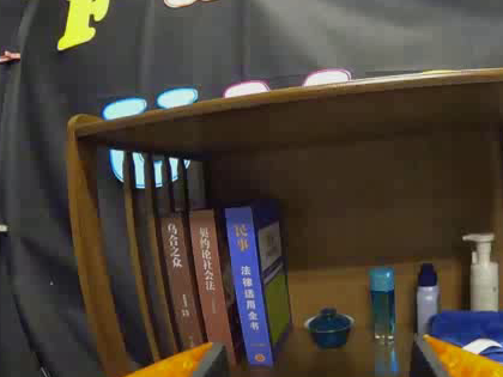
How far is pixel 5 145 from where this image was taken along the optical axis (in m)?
1.161

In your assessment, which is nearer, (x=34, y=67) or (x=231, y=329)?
(x=231, y=329)

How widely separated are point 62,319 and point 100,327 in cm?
96.2

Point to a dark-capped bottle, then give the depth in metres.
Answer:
[427,298], 0.508 metres

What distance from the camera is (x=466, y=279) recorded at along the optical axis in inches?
22.70

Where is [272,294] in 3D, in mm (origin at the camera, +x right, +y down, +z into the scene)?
(28, 182, 571)

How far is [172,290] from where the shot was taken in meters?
0.535

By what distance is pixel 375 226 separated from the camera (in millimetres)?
636

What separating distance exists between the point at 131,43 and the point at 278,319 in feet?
3.338

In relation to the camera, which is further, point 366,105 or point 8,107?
point 8,107

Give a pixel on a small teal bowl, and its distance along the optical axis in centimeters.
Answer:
(330,327), 54.4 centimeters

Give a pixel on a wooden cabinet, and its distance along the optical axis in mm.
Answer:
(368, 146), 642 mm

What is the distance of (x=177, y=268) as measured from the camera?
0.533 m

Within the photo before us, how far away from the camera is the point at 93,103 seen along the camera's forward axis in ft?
3.763

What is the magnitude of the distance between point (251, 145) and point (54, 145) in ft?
2.811

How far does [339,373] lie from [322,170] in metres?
0.383

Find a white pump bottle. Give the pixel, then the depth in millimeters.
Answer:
(483, 274), 488 millimeters

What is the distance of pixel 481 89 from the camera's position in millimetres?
294

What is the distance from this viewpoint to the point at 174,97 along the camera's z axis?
1068 millimetres

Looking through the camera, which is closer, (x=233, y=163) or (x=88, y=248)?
(x=88, y=248)

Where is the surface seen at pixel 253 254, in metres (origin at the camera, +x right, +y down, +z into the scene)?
(0.001, 0.103, 0.529)
